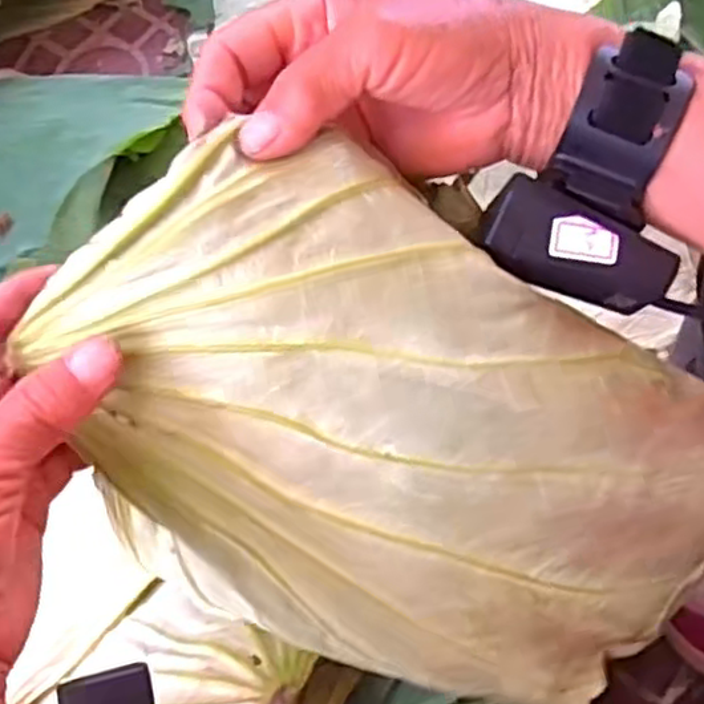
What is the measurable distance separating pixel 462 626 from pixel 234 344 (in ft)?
0.464

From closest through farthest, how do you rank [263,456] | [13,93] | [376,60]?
1. [376,60]
2. [263,456]
3. [13,93]

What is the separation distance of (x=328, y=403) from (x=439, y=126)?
0.364ft

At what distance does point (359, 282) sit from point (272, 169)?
1.90 inches

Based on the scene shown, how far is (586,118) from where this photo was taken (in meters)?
0.292

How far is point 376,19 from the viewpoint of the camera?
27.3cm

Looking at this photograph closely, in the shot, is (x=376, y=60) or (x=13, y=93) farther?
(x=13, y=93)

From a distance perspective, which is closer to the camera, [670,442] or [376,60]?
[376,60]

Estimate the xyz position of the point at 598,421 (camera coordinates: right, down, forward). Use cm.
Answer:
(8.8, 2.5, 30.5)

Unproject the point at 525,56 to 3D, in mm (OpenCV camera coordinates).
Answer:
(60, -102, 291)

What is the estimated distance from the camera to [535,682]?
1.135 ft

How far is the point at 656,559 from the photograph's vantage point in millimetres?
341

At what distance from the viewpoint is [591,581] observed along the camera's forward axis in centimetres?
33.1

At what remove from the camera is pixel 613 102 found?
0.287 metres

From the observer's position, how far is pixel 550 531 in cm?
31.9

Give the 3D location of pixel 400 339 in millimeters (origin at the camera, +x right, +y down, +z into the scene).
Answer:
(16, -4, 286)

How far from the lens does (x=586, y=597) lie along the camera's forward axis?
1.089 ft

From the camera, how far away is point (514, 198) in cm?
29.9

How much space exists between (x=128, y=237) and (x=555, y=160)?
155mm

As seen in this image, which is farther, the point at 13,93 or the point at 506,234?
the point at 13,93

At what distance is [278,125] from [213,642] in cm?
28.0

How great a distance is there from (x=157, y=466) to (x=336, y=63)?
0.161 meters

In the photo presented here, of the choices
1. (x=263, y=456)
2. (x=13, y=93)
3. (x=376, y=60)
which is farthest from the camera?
(x=13, y=93)
